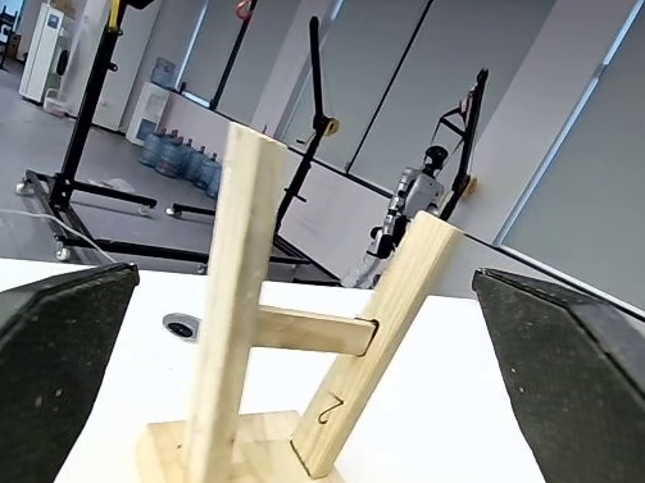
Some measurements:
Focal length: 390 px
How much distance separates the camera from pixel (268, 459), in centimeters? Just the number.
23.1

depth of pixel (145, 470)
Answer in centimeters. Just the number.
18.1

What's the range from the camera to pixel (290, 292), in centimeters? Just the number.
68.6

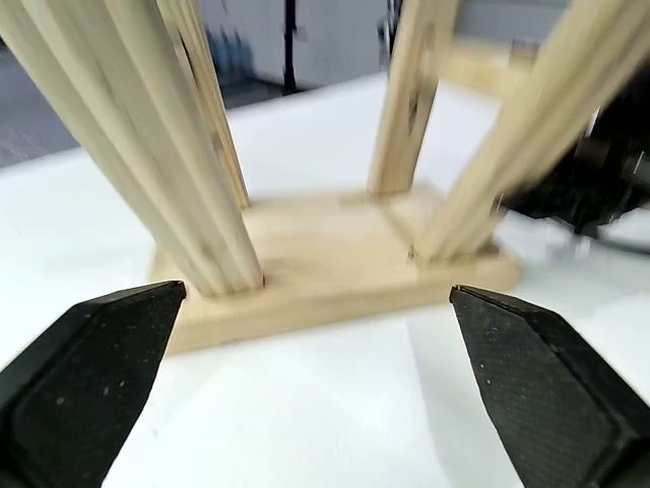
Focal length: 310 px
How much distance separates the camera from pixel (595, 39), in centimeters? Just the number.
10.2

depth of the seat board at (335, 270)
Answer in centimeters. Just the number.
19.5

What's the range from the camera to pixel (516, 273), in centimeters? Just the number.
21.5

